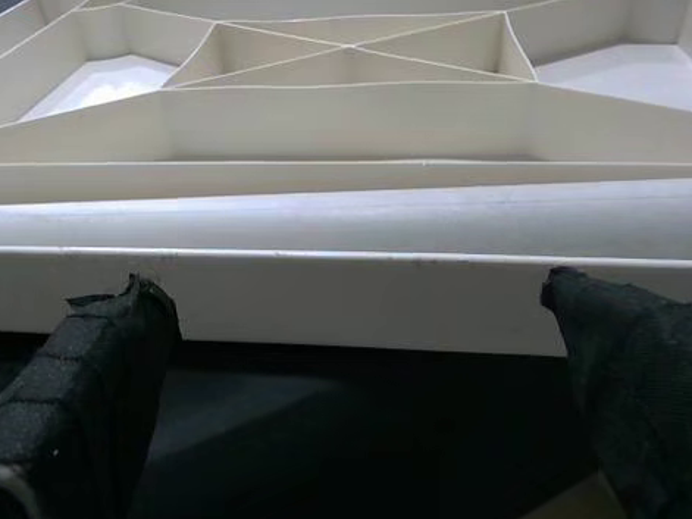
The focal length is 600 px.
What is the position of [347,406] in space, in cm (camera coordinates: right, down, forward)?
(0.0, 3.9, 15.8)

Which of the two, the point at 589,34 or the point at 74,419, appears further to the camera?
the point at 589,34

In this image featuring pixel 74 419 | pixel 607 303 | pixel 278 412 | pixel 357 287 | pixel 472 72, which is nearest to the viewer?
pixel 74 419

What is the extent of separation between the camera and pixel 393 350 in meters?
0.15

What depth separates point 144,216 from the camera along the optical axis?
0.14 meters

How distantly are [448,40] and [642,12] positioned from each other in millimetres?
120

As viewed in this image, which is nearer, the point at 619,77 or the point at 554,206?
the point at 554,206

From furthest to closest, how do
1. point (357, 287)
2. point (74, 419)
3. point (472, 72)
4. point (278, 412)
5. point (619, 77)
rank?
point (619, 77), point (472, 72), point (278, 412), point (357, 287), point (74, 419)

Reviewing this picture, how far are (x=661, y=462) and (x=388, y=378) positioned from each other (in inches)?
3.25

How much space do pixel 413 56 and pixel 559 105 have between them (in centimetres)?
8.6

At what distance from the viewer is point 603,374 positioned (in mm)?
87

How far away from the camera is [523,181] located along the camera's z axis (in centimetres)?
14.7

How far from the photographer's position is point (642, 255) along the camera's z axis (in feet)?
0.43

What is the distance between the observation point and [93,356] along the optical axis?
7.1 centimetres

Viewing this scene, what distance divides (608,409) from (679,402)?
0.56 inches

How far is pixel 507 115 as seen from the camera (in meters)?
0.21

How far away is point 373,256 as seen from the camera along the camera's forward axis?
12.3 cm

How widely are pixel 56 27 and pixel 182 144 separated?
0.527ft

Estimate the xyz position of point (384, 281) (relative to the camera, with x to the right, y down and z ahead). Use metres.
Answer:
(0.008, 0.005, 0.125)

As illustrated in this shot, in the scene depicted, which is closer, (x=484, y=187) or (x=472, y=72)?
(x=484, y=187)

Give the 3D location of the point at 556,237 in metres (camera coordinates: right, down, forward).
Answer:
(0.045, -0.005, 0.131)

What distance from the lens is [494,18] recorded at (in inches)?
10.48
